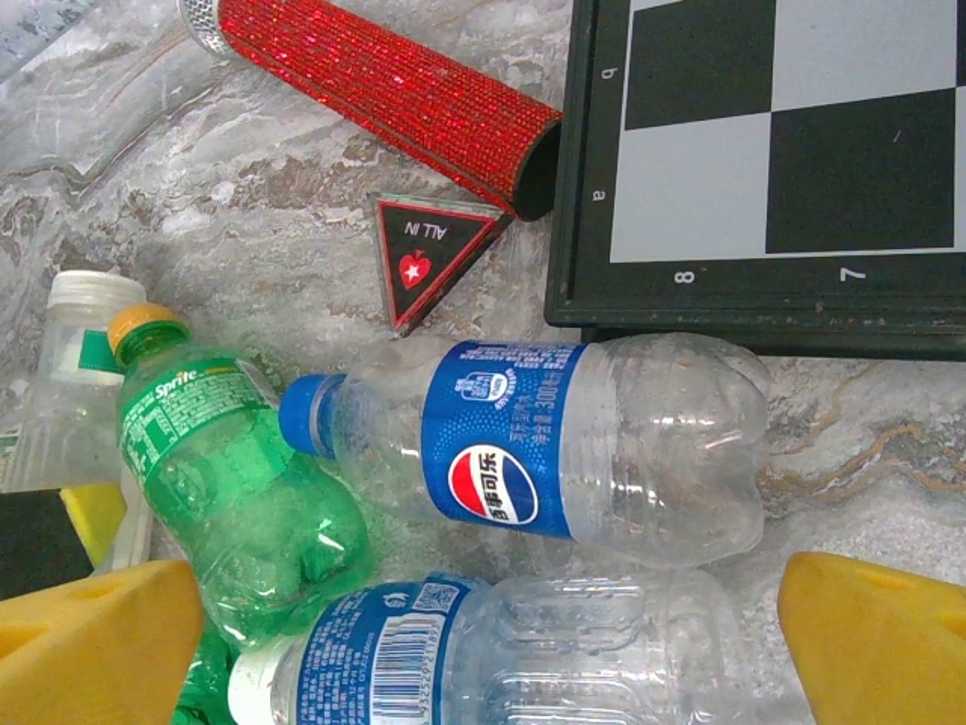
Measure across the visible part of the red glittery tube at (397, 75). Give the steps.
Actual size ≈ 3.7 cm
Edges: (370, 130), (414, 42)
Size in the image = √((414 − 370)² + (130 − 42)²) = 98 px
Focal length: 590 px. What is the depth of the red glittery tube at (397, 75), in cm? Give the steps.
Distance from the camera = focal length × actual size ÷ size in the image = 590 × 3.7 ÷ 98 = 22.3 cm
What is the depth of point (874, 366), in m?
0.172
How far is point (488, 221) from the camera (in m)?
0.228
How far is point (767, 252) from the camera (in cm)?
15.1
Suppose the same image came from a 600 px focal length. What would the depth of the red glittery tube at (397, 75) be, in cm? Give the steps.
Distance from the camera = focal length × actual size ÷ size in the image = 600 × 3.7 ÷ 98 = 22.7 cm
